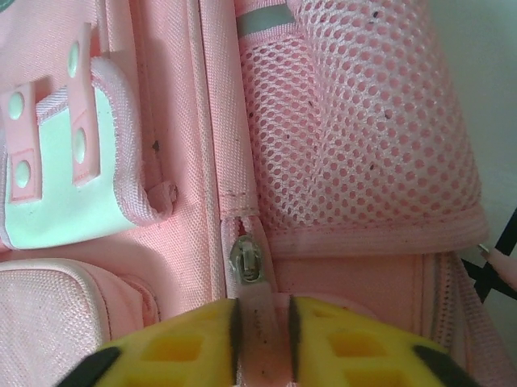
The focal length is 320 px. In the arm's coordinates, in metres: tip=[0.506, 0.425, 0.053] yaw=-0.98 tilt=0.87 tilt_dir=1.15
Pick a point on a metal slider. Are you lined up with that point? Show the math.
Metal slider: pixel (246, 261)
Where the gripper would land if lowered vertically: (265, 314)
Offset right in the picture ≈ 0.000 m
Offset up in the picture ≈ 0.016 m
Picture right, in the arm's axes = (cos(yaw), sin(yaw)) = (cos(-0.98), sin(-0.98)) = (0.557, -0.830)
Picture up, in the arm's axes = (-sin(yaw), cos(yaw)) = (0.830, 0.557)
Move = offset right × picture right + offset up × picture up = 0.000 × (0.557, -0.830) + 0.016 × (0.830, 0.557) = (0.013, 0.009) m
Goal = tip + move = (0.506, 0.425) + (0.013, 0.009) = (0.519, 0.434) m
Length of the move = √(0.013² + 0.009²) = 0.016 m
Lined up (within 0.02 m)? 0.016 < 0.02, so yes
